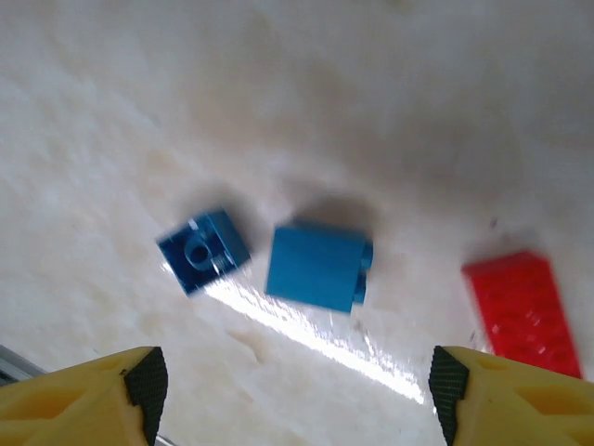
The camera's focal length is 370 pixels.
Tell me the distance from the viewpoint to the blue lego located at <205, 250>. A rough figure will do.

roughly 18 centimeters

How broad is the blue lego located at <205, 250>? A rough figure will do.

roughly 4 centimeters

